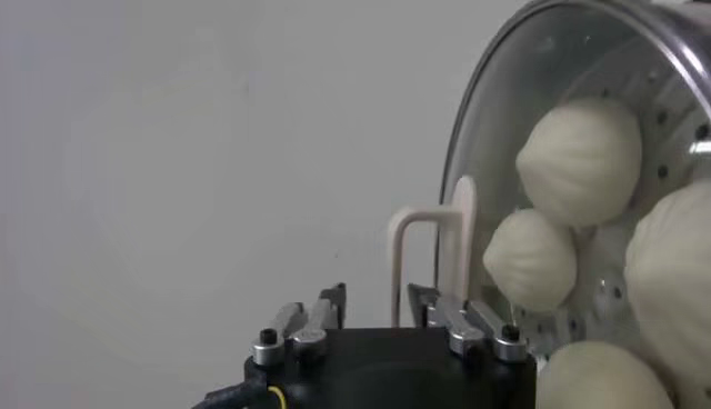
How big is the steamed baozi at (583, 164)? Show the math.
Actual span ~ 7.3 cm
Opposite edges: (564, 105), (602, 221)
Apparent span = sqrt((602 - 564)**2 + (221 - 105)**2) = 122 px
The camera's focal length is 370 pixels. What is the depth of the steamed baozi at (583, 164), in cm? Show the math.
Distance from the camera = focal length * actual span / apparent span = 370 * 7.3 / 122 = 22.1 cm
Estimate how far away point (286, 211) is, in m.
0.512
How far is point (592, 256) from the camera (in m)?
0.235
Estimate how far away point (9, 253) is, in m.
0.507
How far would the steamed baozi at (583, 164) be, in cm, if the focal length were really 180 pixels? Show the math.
Distance from the camera = focal length * actual span / apparent span = 180 * 7.3 / 122 = 10.8 cm
